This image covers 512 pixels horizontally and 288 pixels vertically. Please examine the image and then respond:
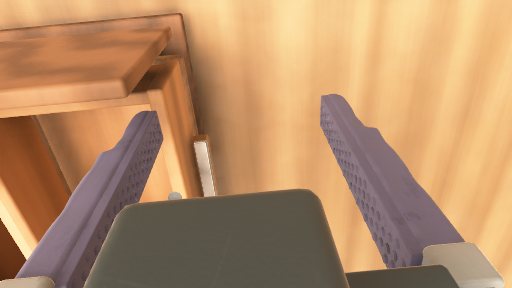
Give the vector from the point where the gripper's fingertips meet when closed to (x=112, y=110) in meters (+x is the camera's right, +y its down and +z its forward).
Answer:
(-0.103, -0.012, 0.088)

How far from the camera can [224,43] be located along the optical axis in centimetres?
26.3

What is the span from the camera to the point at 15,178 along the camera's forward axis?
218mm

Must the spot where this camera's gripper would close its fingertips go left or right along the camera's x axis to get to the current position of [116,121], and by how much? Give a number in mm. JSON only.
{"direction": "left", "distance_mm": 101}

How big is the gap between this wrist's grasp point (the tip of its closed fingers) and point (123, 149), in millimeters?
60

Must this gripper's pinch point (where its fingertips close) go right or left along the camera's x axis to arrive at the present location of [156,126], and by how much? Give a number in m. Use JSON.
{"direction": "left", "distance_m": 0.040}

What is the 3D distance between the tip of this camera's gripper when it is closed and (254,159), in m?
0.155

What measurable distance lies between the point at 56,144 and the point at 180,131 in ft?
0.422

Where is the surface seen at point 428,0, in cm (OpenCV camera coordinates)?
(13.2, -11.0, 25.4)

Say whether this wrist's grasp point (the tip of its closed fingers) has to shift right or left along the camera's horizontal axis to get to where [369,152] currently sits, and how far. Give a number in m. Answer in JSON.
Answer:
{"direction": "right", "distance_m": 0.047}

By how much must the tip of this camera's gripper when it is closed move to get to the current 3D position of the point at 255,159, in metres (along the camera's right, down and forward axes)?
(0.007, 0.028, 0.152)

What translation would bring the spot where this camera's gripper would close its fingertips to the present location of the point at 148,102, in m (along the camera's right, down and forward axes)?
(-0.052, -0.010, 0.016)

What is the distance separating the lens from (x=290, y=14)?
0.255 m

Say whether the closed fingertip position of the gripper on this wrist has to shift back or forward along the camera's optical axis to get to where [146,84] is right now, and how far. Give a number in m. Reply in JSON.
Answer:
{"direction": "forward", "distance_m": 0.022}

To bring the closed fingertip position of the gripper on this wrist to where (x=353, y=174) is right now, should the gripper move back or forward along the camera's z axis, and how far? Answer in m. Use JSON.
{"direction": "back", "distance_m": 0.049}

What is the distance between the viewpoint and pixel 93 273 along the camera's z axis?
0.132 feet

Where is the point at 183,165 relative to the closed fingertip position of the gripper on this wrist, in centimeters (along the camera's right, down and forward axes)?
(-3.8, 2.7, 4.0)

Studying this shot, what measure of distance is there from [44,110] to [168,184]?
0.129 m

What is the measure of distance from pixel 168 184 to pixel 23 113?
132mm

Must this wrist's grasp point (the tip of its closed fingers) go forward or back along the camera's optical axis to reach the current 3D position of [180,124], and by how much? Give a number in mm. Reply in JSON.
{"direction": "forward", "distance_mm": 43}
